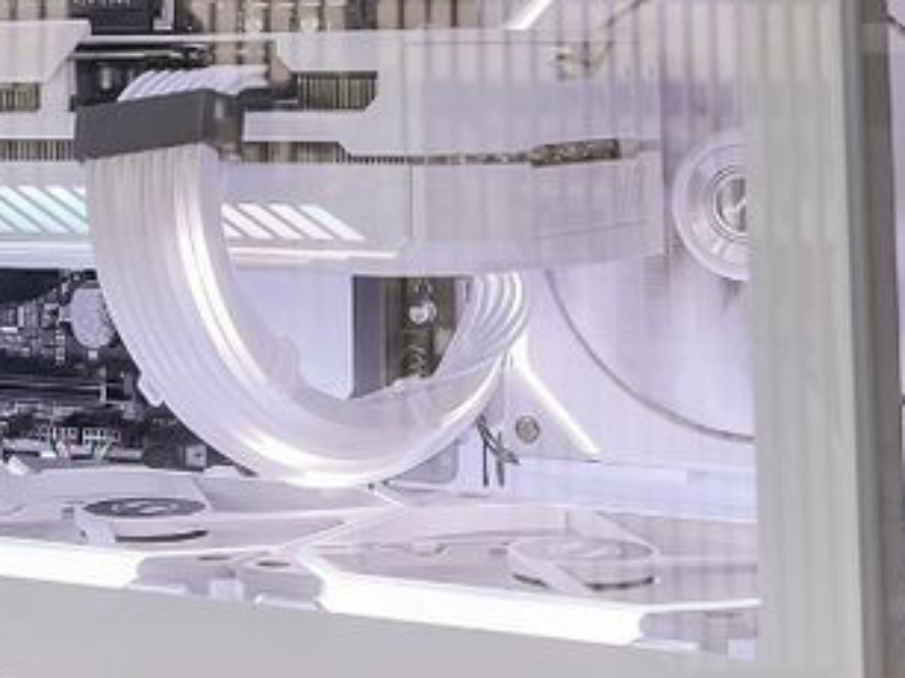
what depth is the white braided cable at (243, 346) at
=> Depth: 32.8in.
